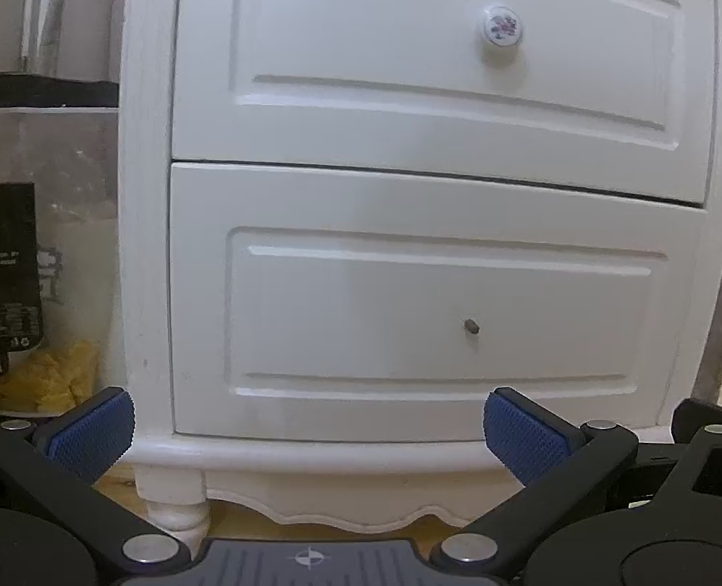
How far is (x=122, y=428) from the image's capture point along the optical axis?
0.12 meters

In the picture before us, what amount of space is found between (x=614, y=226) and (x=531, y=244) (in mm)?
68

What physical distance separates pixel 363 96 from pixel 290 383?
0.634ft

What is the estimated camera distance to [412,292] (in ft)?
1.15

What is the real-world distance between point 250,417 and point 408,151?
0.682ft

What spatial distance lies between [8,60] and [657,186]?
0.88m

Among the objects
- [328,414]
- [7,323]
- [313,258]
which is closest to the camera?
[313,258]

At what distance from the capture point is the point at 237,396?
35.8 cm

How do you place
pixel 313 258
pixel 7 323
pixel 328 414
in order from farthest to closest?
pixel 7 323 > pixel 328 414 > pixel 313 258

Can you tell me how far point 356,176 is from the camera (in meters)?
0.32

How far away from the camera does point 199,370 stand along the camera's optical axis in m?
0.35

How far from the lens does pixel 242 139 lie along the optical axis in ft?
1.02

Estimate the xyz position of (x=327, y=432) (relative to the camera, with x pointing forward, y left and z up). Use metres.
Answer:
(0.374, 0.022, -0.099)

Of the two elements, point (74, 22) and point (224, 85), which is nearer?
point (224, 85)

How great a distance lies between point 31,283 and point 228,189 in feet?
0.89

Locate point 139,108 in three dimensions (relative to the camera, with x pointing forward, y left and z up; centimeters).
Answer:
(29.4, 13.3, 11.1)

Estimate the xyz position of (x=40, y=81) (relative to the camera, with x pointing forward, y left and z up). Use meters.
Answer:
(0.366, 0.264, 0.175)

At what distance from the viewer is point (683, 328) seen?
1.280 ft

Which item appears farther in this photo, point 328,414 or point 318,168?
point 328,414

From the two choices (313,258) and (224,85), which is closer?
(224,85)

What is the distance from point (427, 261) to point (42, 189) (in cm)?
35.0

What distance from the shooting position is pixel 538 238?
349 mm

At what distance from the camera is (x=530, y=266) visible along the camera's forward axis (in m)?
0.35
